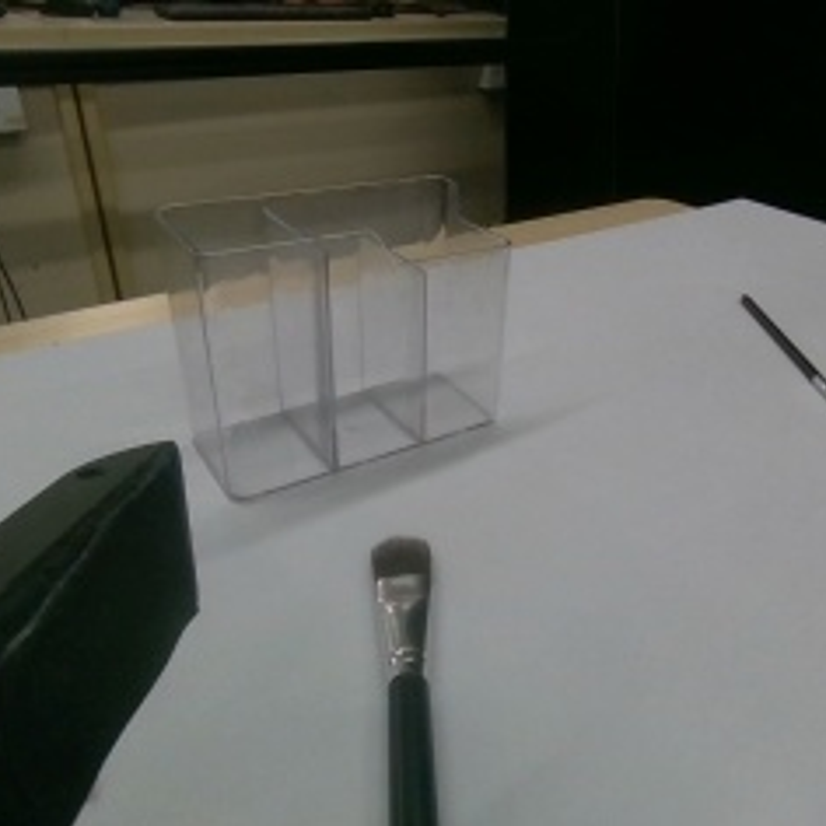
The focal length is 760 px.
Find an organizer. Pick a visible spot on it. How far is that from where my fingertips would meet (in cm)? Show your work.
Where the fingertips would meet: pixel (535, 470), depth ~ 11.4 cm
Organizer: pixel (337, 285), depth ~ 27.2 cm
Ahead = object depth - fingertip depth = 27.2 - 11.4 = 15.8 cm
Right of the fingertips ~ -5.7 cm
Down from the fingertips ~ -5.6 cm
Straight-line distance = sqrt(ahead**2 + right**2 + down**2) = sqrt(15.8**2 + (-5.7)**2 + (-5.6)**2) = 17.7 cm
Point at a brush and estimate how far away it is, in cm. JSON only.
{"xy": [400, 558], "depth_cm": 26.5}
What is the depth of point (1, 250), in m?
1.300
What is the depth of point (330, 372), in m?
0.288
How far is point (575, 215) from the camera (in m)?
0.724
